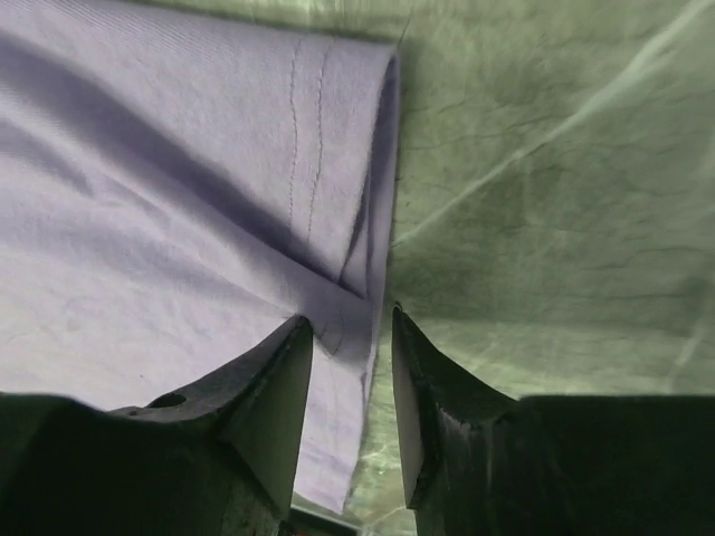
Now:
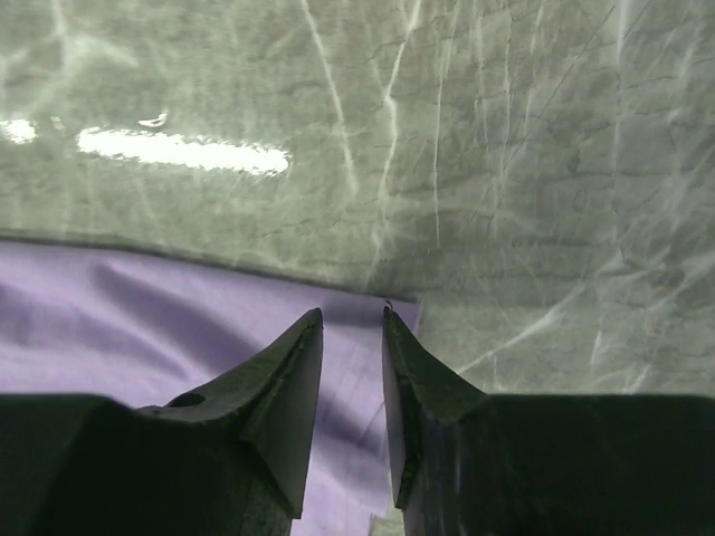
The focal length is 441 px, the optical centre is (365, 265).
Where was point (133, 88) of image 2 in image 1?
out of view
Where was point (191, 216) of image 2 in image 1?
out of view
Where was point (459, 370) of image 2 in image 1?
[469, 187]
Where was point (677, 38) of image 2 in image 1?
out of view
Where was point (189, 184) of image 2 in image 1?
out of view
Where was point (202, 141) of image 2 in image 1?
out of view
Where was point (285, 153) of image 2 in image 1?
out of view
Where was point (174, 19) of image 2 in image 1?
out of view
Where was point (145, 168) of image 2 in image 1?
out of view
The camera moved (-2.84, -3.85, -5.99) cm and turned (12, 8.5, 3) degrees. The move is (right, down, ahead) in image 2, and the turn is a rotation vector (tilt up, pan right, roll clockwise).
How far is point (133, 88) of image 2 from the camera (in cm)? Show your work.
Same point in image 1: out of view, so can't triangulate
Depth by eye ≈ 12.8 cm
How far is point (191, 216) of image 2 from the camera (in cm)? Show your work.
Same point in image 1: out of view, so can't triangulate
Depth by eye ≈ 15.1 cm
